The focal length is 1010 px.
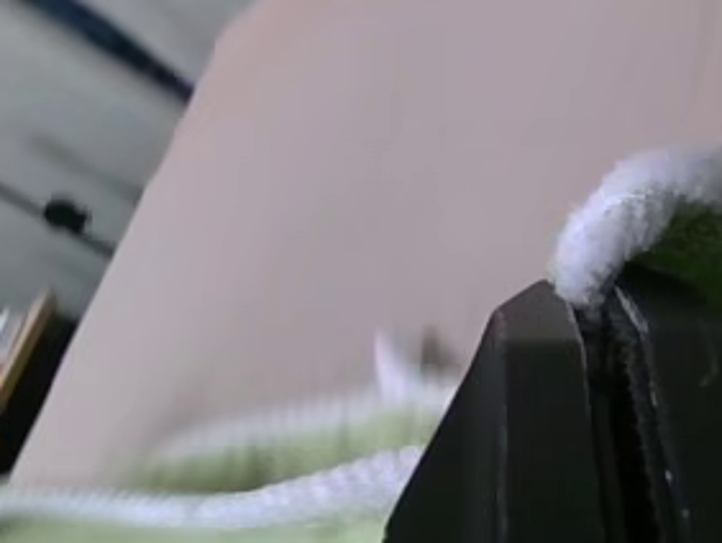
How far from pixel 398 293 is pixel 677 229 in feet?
0.861

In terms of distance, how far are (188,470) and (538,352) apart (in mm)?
341

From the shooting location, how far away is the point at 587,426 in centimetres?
6.8

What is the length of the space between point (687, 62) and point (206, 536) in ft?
0.684

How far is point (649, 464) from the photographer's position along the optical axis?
0.065 m

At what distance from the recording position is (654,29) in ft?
0.924

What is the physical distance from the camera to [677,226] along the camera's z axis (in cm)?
8.2

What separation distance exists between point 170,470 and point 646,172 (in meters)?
0.354

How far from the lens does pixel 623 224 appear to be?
0.080 metres

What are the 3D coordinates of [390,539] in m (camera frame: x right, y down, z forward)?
(0.002, 0.018, 0.067)

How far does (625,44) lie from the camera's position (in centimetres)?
29.1

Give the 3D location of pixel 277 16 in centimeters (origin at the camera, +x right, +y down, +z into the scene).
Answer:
(-5.9, -18.7, 74.5)

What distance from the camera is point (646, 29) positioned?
28.5 cm

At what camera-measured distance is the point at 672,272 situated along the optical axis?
0.083 m

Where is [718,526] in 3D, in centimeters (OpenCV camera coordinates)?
(2.2, 1.6, 6.0)

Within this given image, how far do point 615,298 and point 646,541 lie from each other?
0.022 m

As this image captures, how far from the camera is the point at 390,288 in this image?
0.351 meters
